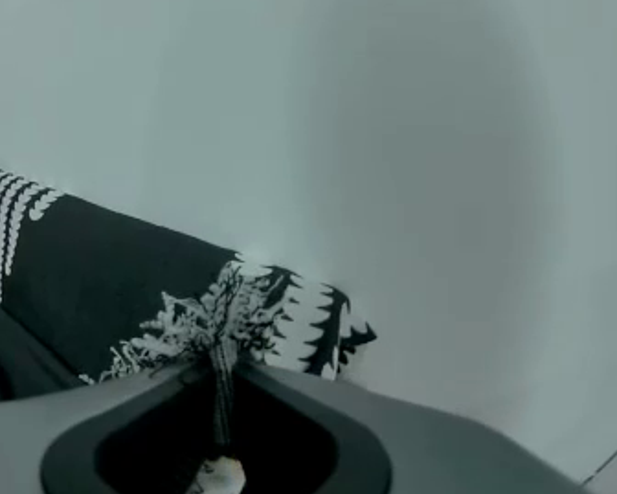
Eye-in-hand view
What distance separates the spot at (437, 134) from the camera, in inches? From where the picture was taken, the spot at (437, 134) is about 9.7 in away.
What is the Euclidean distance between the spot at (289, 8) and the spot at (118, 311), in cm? Going straight from the spot at (289, 8) to the spot at (118, 311) covers 40.4 cm.
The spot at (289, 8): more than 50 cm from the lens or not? Nope
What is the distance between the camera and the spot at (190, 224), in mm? In this image, the depth of the spot at (190, 224) is roughly 323 mm.
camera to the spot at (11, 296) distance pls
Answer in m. The z-distance from the camera to the spot at (11, 296) is 0.325 m.
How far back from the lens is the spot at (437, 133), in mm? In this image, the depth of the spot at (437, 133) is roughly 246 mm.
